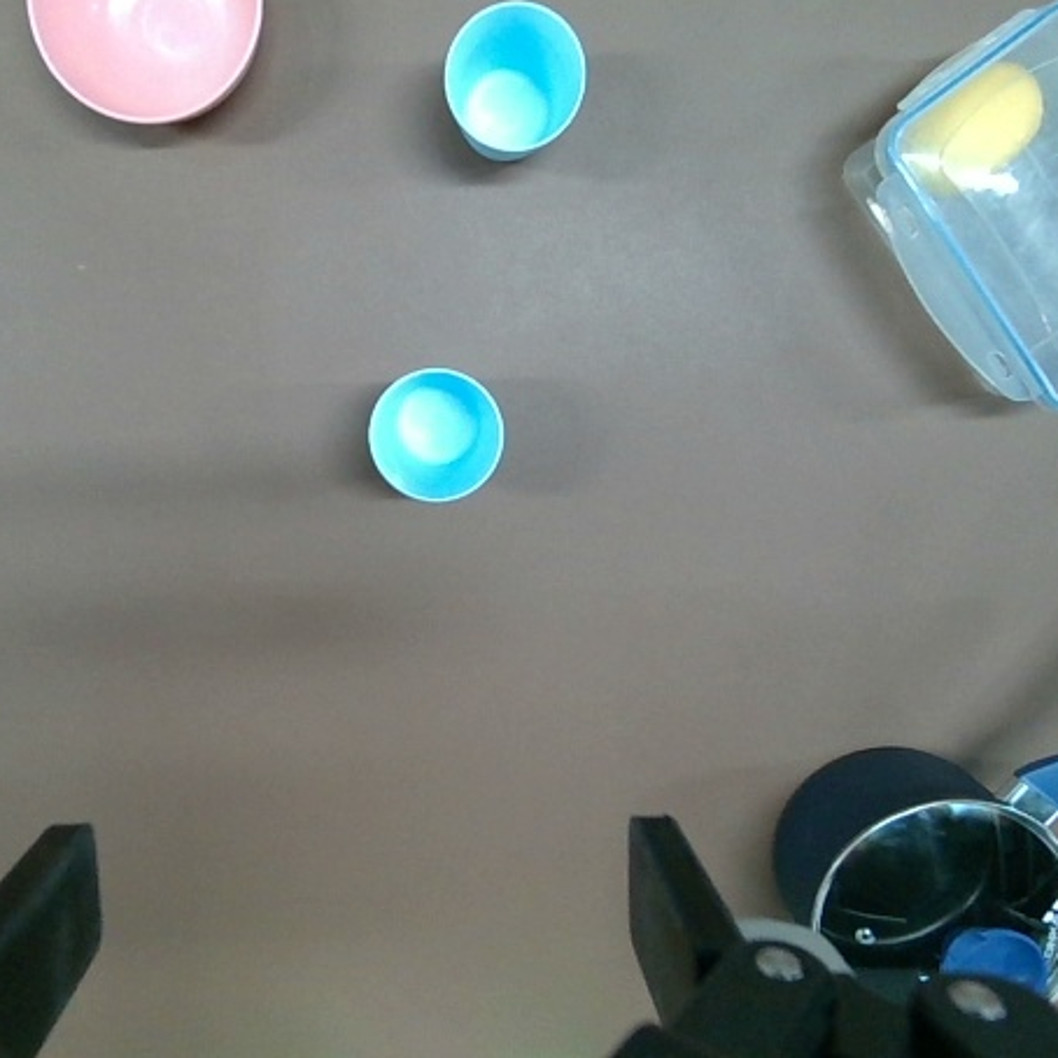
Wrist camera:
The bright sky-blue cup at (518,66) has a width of 0.08m.
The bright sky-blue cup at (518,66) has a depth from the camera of 0.54m.
